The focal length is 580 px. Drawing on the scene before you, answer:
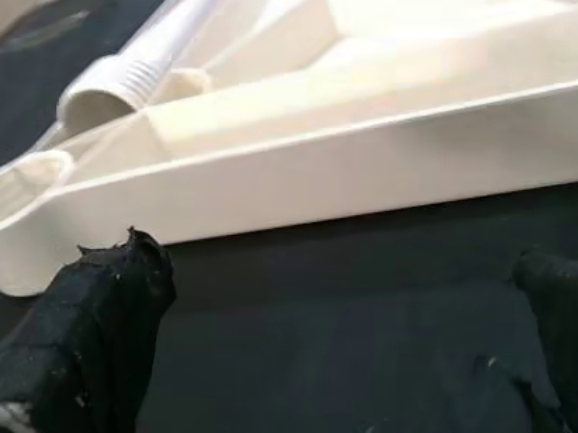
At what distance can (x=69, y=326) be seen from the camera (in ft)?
0.234

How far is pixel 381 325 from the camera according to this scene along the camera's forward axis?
0.164m

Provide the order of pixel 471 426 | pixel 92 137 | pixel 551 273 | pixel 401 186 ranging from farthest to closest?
pixel 92 137 > pixel 401 186 > pixel 471 426 > pixel 551 273

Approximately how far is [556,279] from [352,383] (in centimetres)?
7.5

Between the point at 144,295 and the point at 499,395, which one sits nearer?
the point at 144,295

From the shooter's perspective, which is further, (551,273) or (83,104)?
(83,104)

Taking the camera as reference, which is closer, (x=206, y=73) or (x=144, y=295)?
(x=144, y=295)

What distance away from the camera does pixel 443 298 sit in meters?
0.163

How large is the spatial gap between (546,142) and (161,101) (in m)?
0.160

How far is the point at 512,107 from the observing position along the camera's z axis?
0.498ft

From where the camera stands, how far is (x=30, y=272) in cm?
22.4

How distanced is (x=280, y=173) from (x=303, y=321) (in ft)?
0.152

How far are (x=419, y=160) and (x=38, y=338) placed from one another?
0.126m

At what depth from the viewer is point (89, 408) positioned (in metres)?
0.071

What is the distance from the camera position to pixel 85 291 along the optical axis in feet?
0.257

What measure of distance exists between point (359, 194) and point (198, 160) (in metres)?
0.052

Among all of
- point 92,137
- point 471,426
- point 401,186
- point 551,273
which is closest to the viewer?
point 551,273

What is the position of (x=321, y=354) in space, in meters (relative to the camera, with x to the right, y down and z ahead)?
(0.009, 0.039, 0.163)

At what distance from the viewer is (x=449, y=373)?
0.475ft

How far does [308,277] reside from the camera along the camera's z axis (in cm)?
18.9

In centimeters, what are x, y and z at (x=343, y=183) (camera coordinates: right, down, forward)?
(1.7, -1.0, 18.3)

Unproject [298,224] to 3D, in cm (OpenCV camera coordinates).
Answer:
(0.4, 0.3, 21.1)

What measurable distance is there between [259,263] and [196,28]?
0.160 m
